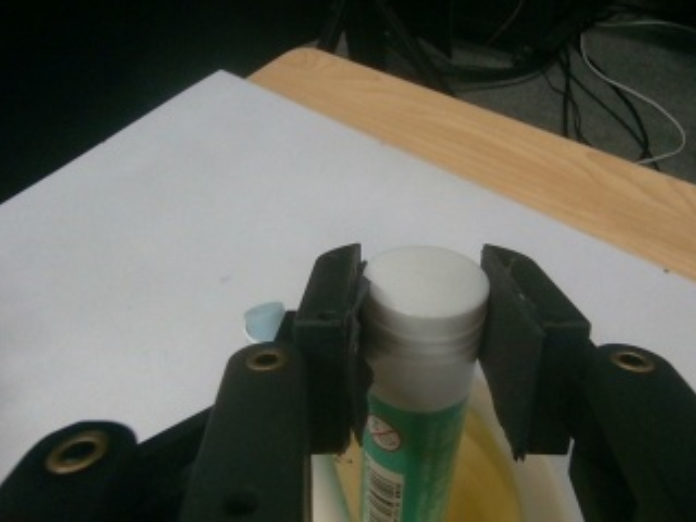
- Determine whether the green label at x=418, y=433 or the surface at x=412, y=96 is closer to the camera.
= green label at x=418, y=433
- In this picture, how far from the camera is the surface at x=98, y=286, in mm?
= 301
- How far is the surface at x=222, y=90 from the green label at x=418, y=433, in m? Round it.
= 0.40
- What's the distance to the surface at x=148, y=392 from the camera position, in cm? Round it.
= 25
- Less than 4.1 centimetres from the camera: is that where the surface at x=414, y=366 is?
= No.
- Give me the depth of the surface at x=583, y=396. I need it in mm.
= 68
